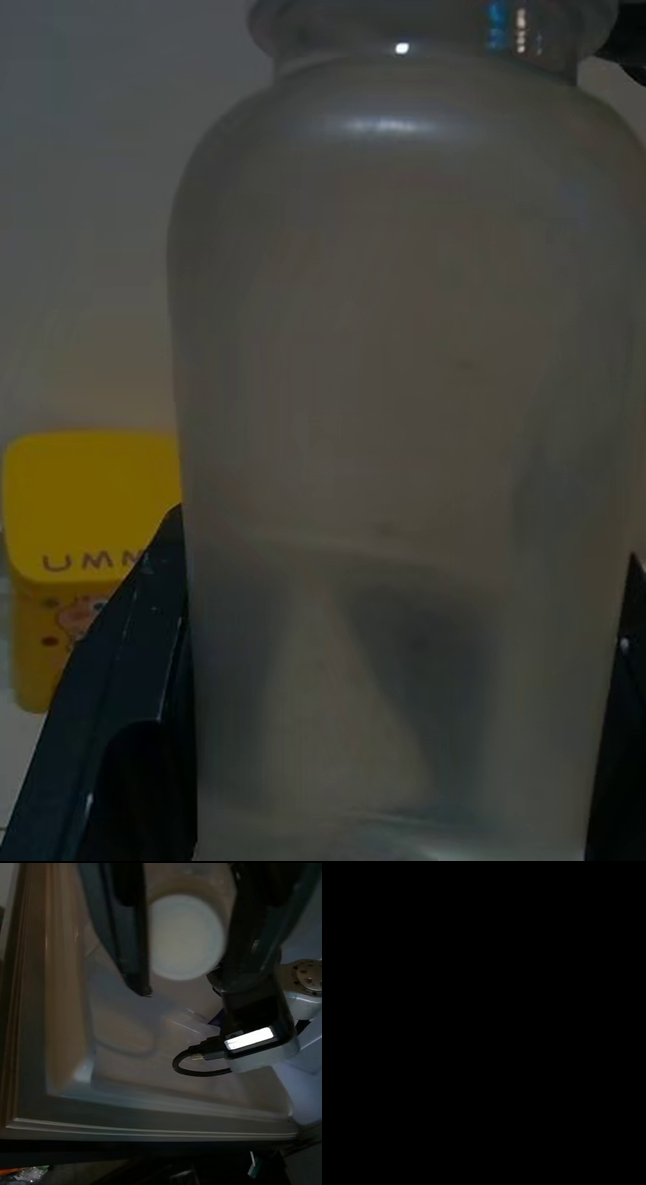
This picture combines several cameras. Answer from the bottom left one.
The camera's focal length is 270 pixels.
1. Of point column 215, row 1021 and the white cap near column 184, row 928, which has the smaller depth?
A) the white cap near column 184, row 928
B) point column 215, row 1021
A
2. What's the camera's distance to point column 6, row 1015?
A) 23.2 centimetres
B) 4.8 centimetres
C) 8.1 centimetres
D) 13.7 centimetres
A
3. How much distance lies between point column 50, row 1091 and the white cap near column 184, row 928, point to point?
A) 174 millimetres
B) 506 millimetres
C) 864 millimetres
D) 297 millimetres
A
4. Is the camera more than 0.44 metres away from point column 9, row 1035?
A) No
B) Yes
A
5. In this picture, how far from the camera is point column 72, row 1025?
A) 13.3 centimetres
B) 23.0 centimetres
B
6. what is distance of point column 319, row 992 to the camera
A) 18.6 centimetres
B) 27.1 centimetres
B
